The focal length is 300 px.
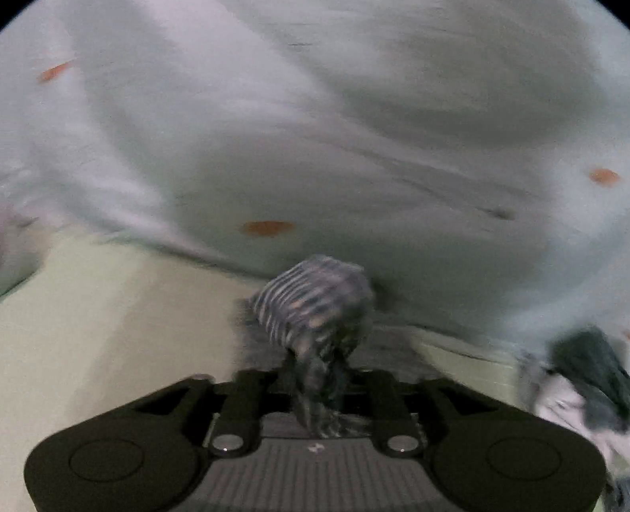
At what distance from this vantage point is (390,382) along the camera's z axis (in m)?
0.09

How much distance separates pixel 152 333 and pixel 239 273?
0.510 ft

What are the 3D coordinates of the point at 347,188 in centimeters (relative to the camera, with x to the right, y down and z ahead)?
(3.8, -8.0, 34.5)

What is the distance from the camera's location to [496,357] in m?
0.42

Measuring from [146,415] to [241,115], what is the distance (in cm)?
31.5

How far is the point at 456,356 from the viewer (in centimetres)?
40.4

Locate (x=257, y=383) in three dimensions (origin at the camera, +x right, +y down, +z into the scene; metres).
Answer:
(-0.018, 0.040, 0.087)

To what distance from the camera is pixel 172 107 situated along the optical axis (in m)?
0.30

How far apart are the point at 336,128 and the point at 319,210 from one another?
105 mm

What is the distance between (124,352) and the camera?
256 millimetres

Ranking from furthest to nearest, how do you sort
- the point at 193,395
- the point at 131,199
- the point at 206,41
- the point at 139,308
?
1. the point at 131,199
2. the point at 139,308
3. the point at 206,41
4. the point at 193,395

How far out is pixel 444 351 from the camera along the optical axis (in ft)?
1.32

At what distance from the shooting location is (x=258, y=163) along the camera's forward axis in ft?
1.10

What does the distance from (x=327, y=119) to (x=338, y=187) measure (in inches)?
3.22

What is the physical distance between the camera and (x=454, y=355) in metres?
0.40

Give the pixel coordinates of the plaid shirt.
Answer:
(312,303)

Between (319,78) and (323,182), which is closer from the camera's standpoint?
(319,78)

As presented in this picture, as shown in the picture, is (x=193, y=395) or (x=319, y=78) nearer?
(x=193, y=395)
